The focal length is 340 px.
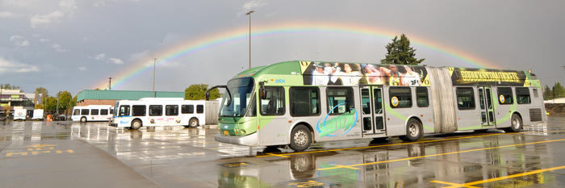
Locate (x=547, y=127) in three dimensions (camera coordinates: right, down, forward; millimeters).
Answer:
(15927, 2036, 20172)

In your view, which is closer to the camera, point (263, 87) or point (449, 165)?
point (449, 165)

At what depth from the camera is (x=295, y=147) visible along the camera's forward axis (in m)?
11.3

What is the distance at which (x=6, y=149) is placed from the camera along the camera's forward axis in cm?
1323

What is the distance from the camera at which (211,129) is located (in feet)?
94.5

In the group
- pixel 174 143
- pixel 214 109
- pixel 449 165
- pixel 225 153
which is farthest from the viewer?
pixel 214 109

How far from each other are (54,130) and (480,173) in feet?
103

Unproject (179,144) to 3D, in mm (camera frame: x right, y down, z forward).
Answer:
(-4513, 2230, 14727)

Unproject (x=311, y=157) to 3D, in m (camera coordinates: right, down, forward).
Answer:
(0.85, 1.89, 9.96)

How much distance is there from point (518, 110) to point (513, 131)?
1092mm

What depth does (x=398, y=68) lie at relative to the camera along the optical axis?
14234 millimetres

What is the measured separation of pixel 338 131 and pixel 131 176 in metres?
7.20

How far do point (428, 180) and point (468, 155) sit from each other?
164 inches

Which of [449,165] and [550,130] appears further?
[550,130]

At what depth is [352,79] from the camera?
12844mm

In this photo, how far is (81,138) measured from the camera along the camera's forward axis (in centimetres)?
1898

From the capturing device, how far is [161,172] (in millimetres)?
7836

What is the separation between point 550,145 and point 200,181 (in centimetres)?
1140

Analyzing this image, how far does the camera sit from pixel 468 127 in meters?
15.4

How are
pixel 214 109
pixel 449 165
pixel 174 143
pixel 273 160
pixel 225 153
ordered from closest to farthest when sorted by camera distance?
1. pixel 449 165
2. pixel 273 160
3. pixel 225 153
4. pixel 174 143
5. pixel 214 109

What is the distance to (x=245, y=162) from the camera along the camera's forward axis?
9.27m

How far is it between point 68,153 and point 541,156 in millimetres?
14655

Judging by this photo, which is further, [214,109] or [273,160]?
[214,109]
